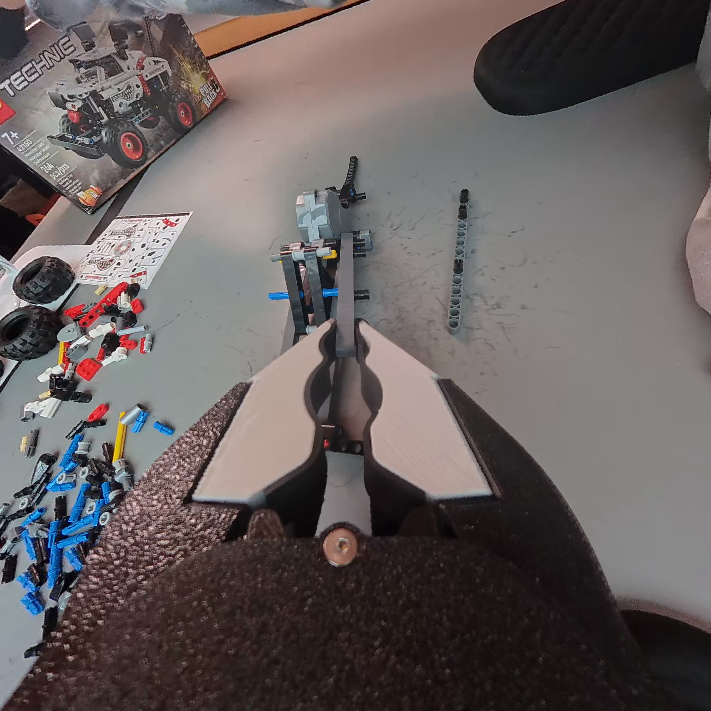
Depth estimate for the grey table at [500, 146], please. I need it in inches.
That's 9.6 inches.

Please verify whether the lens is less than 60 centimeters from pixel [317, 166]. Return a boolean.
true

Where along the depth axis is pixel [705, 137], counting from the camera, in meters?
Its depth is about 0.193 meters.

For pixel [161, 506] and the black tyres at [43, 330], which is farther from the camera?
My answer is the black tyres at [43, 330].

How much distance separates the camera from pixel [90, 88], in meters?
0.348 meters.

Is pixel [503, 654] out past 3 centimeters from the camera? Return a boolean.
true

